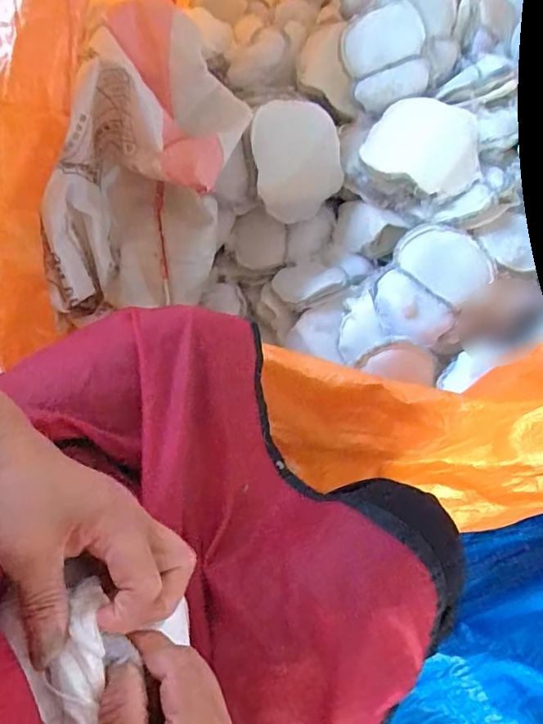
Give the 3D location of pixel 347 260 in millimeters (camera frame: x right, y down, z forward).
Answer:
(122, -163, 817)

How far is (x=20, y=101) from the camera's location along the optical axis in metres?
0.553

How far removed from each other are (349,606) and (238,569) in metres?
0.093

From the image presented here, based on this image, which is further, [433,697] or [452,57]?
[452,57]

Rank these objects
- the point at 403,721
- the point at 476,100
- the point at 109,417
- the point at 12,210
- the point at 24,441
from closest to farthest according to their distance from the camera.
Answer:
1. the point at 24,441
2. the point at 109,417
3. the point at 12,210
4. the point at 403,721
5. the point at 476,100

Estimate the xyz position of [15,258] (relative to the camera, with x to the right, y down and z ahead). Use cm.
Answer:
(-28.8, -11.7, 57.8)

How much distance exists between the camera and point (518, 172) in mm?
778

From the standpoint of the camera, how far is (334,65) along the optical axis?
83.0cm

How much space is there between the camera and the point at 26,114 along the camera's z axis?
1.830 ft

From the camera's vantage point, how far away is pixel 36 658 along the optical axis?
0.252m

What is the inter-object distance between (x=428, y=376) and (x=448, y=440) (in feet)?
0.364

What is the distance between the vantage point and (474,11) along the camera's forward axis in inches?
34.52

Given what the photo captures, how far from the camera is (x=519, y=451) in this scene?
2.121 feet

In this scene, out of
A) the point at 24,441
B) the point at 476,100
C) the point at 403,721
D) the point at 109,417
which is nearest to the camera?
the point at 24,441

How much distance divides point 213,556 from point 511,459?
43.0cm

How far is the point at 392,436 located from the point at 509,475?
0.184m

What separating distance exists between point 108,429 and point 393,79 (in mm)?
713

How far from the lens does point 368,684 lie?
34.0 cm

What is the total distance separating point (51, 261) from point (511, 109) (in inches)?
29.04

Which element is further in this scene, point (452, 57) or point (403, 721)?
point (452, 57)

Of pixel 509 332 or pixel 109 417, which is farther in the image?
pixel 509 332

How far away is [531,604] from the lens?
73.5 centimetres

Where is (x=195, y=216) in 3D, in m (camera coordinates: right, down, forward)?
(-0.111, -0.212, 0.749)
